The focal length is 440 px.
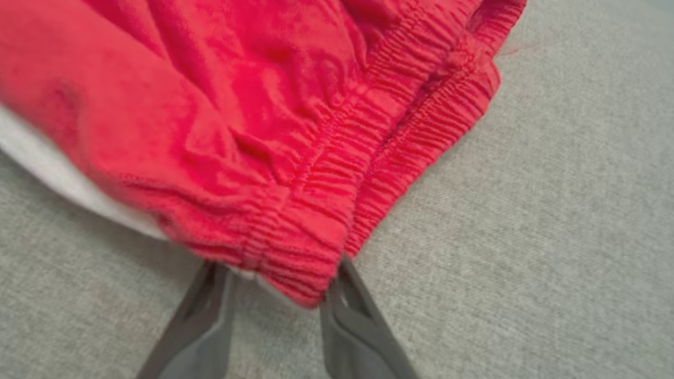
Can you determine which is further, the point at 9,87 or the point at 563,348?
the point at 563,348

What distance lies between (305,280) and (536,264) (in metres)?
0.091

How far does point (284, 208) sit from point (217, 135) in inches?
0.94

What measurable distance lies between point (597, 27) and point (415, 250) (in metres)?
0.202

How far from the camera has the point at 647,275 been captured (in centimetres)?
16.0

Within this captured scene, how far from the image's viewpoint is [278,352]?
108mm

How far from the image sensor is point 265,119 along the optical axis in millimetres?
124

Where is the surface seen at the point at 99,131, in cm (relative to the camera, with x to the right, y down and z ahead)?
(-5.1, -1.3, 8.9)

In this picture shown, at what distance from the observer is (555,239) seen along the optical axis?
0.156 metres

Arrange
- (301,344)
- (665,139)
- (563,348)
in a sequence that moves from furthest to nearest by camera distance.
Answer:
(665,139)
(563,348)
(301,344)

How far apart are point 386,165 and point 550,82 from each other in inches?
4.36

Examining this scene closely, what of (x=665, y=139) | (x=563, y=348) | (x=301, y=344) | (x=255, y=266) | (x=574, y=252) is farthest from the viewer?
(x=665, y=139)

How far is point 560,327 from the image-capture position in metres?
0.137

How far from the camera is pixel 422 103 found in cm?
15.0

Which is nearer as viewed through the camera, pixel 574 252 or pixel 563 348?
pixel 563 348

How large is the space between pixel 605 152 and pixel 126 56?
0.180m

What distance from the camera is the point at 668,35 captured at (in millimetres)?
298

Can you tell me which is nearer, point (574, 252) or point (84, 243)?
point (84, 243)

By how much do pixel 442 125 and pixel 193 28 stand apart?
0.083 metres

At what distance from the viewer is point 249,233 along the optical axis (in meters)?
0.088

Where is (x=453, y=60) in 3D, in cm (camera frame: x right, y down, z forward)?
(3.7, -4.2, 15.5)

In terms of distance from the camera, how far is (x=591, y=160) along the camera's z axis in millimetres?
185

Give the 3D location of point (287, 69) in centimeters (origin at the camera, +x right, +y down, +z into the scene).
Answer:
(-1.5, -3.5, 13.2)
